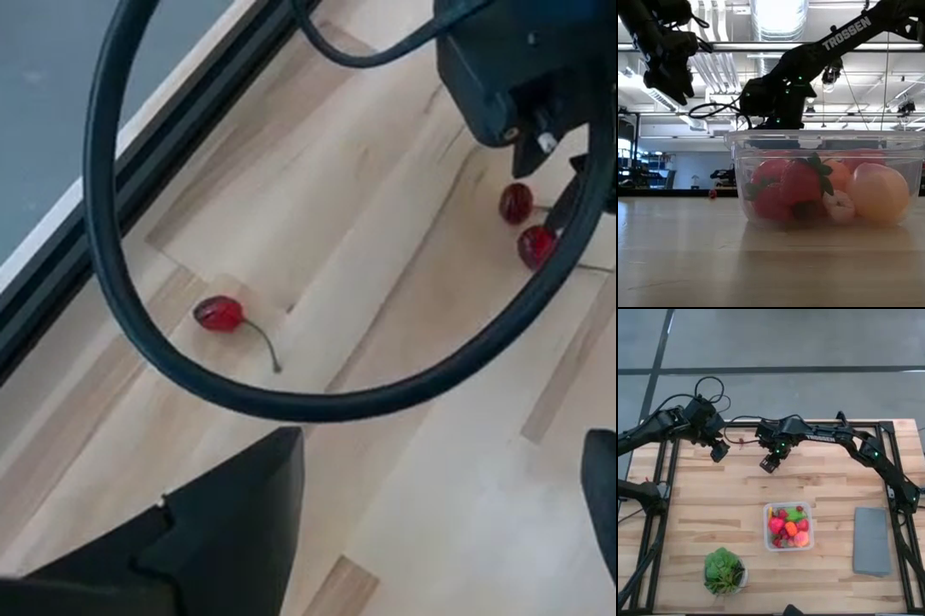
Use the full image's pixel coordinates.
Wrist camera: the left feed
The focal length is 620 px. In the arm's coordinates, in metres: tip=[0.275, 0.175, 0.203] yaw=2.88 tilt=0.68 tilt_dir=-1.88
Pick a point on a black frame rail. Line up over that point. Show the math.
Black frame rail: pixel (64, 284)
Spot straight below the gripper: (395, 522)
Gap right in the picture ~ -0.168 m
Gap up in the picture ~ 0.112 m
Picture right, in the arm's axes = (cos(yaw), sin(yaw)) = (cos(2.88), sin(2.88)) = (-0.966, 0.259)
Picture up, in the arm's axes = (-sin(yaw), cos(yaw)) = (-0.259, -0.966)
Move = gap right * picture right + gap up * picture up = -0.168 * (-0.966, 0.259) + 0.112 * (-0.259, -0.966) = (0.133, -0.152) m
New position = tip + move = (0.275, 0.175) + (0.133, -0.152) = (0.408, 0.023) m
Distance to move = sqrt(0.133**2 + (-0.152)**2) = 0.202 m
Lined up before moving (within 0.02 m)? 0.202 >= 0.02, so no
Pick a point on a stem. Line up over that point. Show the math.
Stem: pixel (271, 345)
Spot straight below the gripper: (395, 522)
Gap right in the picture ~ -0.064 m
Gap up in the picture ~ 0.087 m
Picture right, in the arm's axes = (cos(yaw), sin(yaw)) = (cos(2.88), sin(2.88)) = (-0.966, 0.259)
Picture up, in the arm's axes = (-sin(yaw), cos(yaw)) = (-0.259, -0.966)
Move = gap right * picture right + gap up * picture up = -0.064 * (-0.966, 0.259) + 0.087 * (-0.259, -0.966) = (0.039, -0.101) m
New position = tip + move = (0.275, 0.175) + (0.039, -0.101) = (0.314, 0.074) m
Distance to move = sqrt(0.039**2 + (-0.101)**2) = 0.108 m
Lined up before moving (within 0.02 m)? 0.108 >= 0.02, so no
